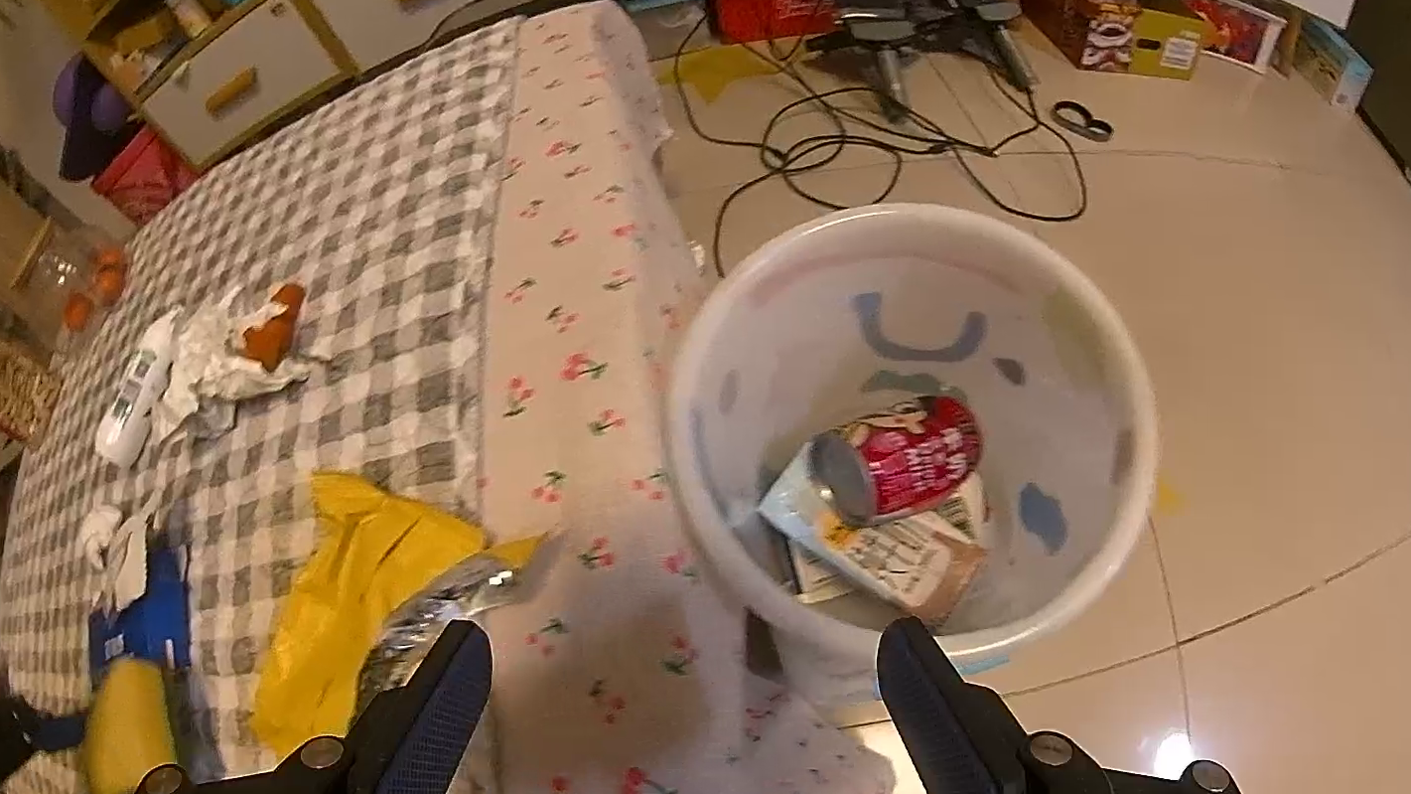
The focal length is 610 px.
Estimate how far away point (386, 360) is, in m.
0.252
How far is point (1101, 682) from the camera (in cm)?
39.8
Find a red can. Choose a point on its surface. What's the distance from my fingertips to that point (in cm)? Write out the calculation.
Where the fingertips would meet: pixel (690, 636), depth ~ 12.9 cm
Red can: pixel (900, 461), depth ~ 27.2 cm
Ahead = object depth - fingertip depth = 27.2 - 12.9 = 14.3 cm
Right of the fingertips ~ 9.8 cm
Down from the fingertips ~ -3.9 cm
Total distance = sqrt(ahead**2 + right**2 + down**2) = sqrt(14.3**2 + 9.8**2 + (-3.9)**2) = 17.8 cm
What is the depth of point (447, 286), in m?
0.260
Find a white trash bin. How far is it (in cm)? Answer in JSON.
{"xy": [867, 308], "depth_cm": 28.7}
